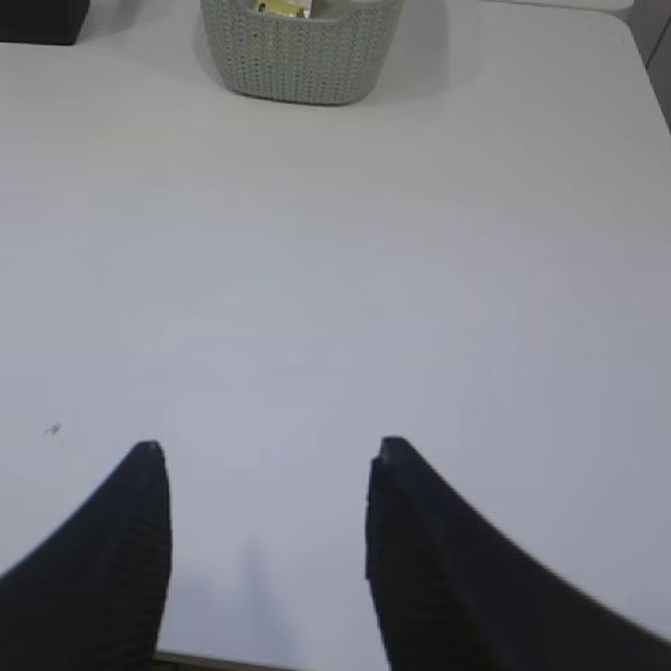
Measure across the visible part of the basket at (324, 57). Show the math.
Real span ~ 13.2 cm
Opposite edges: (212, 52), (387, 52)
Span in the image = 387 - 212 = 175 px
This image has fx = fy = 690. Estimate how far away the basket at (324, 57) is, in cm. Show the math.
Distance from the camera = focal length * real span / span in the image = 690 * 13.2 / 175 = 52.0 cm
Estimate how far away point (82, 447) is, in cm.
36.2
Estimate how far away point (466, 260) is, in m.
0.45
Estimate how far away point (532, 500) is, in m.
0.35
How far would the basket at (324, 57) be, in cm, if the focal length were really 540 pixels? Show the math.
Distance from the camera = focal length * real span / span in the image = 540 * 13.2 / 175 = 40.7 cm
